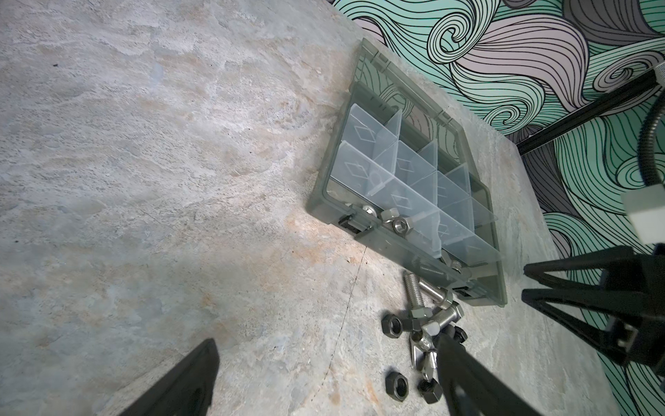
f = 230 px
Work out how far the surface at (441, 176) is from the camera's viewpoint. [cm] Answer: 33.1
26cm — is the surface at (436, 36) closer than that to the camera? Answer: No.
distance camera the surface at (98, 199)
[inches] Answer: 6.8
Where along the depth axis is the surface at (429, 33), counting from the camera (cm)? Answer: 53.5
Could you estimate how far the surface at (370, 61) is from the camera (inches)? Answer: 18.2
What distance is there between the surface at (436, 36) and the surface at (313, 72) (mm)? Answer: 375
